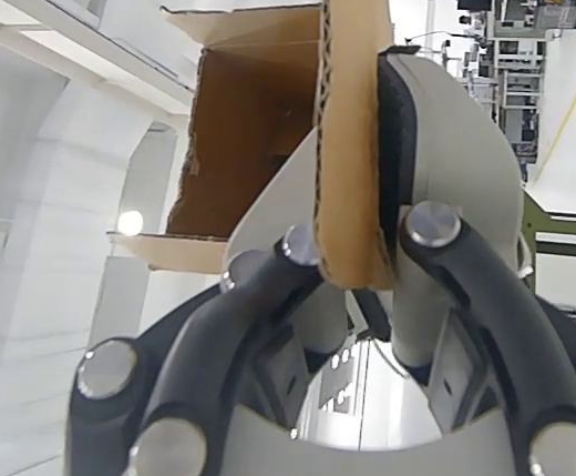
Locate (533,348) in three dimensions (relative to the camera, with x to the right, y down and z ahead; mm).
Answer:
(33, 15, 72)

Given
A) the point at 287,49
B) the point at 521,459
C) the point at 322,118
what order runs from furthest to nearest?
the point at 287,49 → the point at 322,118 → the point at 521,459

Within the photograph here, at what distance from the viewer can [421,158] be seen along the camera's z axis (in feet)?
0.330

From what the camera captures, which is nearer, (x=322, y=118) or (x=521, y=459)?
(x=521, y=459)

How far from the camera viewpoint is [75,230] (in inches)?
180.67

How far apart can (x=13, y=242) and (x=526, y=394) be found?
4.743m

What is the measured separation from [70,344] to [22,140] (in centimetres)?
160.3

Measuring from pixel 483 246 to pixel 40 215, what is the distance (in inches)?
181.68

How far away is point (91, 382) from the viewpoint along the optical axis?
83 mm

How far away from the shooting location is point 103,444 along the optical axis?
0.078 metres

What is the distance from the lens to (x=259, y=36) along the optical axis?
19.8cm

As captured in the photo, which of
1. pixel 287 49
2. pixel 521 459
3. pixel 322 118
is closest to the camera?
pixel 521 459

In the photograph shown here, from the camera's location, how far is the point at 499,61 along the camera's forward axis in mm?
3759

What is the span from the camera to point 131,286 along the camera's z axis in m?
4.960

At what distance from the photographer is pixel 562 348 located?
73 mm

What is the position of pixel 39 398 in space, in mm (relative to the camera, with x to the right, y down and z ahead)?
(-1747, 1103, 4515)

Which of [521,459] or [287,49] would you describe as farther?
[287,49]

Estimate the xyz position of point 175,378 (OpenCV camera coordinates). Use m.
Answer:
(-0.014, 0.017, 0.078)

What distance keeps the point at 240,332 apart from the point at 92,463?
2.3 cm

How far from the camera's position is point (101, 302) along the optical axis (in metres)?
4.921

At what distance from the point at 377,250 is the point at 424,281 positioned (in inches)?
0.64

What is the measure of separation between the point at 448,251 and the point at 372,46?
5.2 cm
